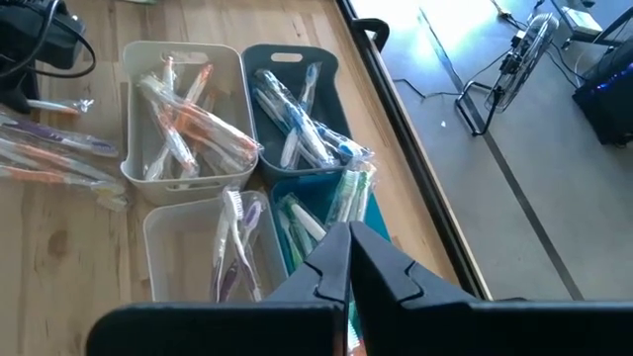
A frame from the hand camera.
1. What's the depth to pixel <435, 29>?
91.1 inches.
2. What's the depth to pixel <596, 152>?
83.4 inches.
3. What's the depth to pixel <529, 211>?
67.1 inches.
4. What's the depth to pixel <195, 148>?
15.4 inches.
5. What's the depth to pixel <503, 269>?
58.6 inches.
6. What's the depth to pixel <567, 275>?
62.0 inches.
